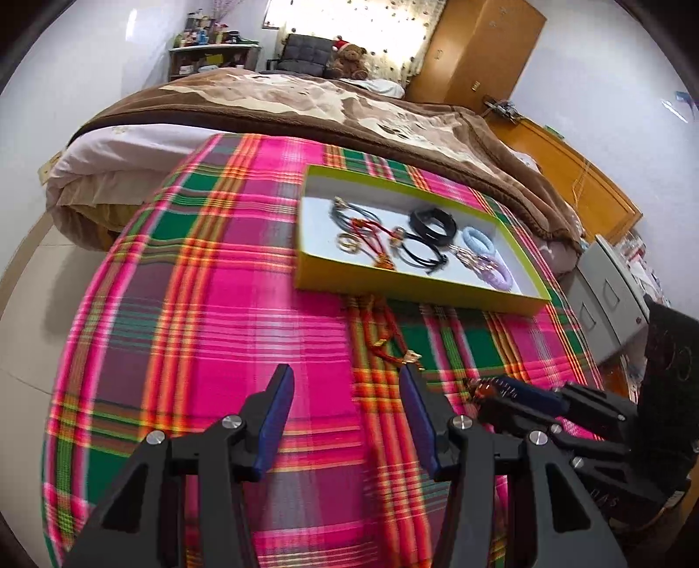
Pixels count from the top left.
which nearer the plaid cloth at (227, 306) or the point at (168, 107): the plaid cloth at (227, 306)
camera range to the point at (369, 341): 0.18 metres
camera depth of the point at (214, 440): 0.07 metres
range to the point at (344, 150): 0.39 metres
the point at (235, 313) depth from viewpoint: 0.17 metres
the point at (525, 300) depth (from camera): 0.23 metres
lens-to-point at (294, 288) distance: 0.19 metres
